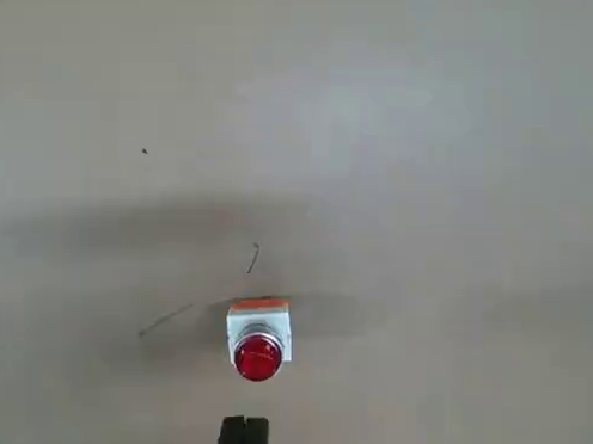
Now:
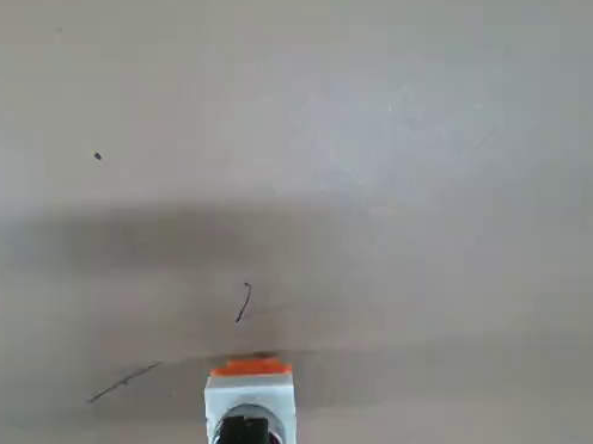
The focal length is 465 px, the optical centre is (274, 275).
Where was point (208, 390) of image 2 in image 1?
[229, 317]
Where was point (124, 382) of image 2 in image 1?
[165, 320]
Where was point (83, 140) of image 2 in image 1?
[134, 139]
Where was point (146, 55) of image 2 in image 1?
[180, 77]
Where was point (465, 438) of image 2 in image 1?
[420, 360]
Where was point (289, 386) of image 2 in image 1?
[286, 314]
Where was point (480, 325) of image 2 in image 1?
[429, 273]
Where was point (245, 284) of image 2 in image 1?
[254, 245]
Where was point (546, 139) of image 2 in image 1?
[474, 134]
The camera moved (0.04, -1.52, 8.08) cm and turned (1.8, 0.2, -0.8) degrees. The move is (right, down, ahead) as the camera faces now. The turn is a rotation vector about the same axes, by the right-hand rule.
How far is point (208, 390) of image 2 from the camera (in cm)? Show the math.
Match in image 1: (229, 317)
Lens distortion: small
Corrected for the turn = (229, 317) rotated by (-1.8, -0.2, 0.8) degrees = (227, 331)
Shift in y = 331 − 390 = -59 px
Pixels from centre = 331 − 275 = 56 px
Depth = (focal length × move down − pixels from centre × move ahead) / shift = (465 × (-1.52) − 56 × 8.08) / (-59) = (-706.8 − 452.48) / (-59) = -1159.28 / (-59) = 19.6 cm
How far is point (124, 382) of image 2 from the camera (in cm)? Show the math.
Match in image 1: (165, 320)
Lens distortion: small
Corrected for the turn = (165, 320) rotated by (-1.8, -0.2, 0.8) degrees = (162, 333)
Shift in y = 333 − 382 = -49 px
Pixels from centre = 333 − 275 = 58 px
Depth = (focal length × move down − pixels from centre × move ahead) / shift = (465 × (-1.52) − 58 × 8.08) / (-49) = (-706.8 − 468.64) / (-49) = -1175.44 / (-49) = 24.0 cm
